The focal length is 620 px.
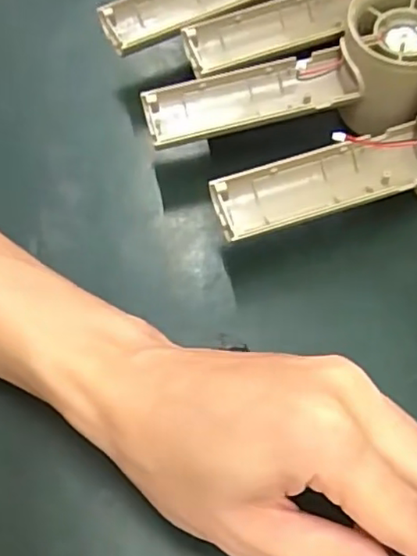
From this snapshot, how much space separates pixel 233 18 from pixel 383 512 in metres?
0.28

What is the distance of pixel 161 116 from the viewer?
13.03 inches

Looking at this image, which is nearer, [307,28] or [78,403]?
[78,403]

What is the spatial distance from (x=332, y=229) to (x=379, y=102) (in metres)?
0.07

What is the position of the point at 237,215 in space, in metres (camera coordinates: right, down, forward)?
(0.014, -0.029, 0.301)

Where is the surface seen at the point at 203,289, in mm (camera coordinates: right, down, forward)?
(-2, 6, 308)

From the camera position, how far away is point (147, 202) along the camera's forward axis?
33.0cm

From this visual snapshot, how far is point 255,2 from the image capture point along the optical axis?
355 mm

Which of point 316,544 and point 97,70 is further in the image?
point 97,70

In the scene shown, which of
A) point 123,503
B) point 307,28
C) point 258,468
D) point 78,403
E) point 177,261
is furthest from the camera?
point 307,28

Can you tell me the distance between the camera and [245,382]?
188mm

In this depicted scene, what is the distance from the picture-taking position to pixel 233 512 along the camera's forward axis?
0.18m

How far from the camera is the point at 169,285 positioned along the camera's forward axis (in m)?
0.31

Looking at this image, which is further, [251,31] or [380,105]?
[251,31]

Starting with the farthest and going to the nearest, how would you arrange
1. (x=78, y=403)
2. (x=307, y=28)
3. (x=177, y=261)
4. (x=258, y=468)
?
(x=307, y=28) → (x=177, y=261) → (x=78, y=403) → (x=258, y=468)

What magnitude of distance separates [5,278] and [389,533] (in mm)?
169

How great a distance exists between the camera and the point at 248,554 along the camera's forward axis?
184 mm

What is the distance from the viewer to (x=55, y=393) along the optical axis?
21.6cm

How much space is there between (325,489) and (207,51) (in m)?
0.26

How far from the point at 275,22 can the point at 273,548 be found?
11.05 inches

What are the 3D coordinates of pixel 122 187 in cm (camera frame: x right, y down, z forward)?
(-4.5, -4.7, 33.6)

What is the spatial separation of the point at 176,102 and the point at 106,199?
0.199ft

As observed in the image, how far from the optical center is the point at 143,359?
0.22m
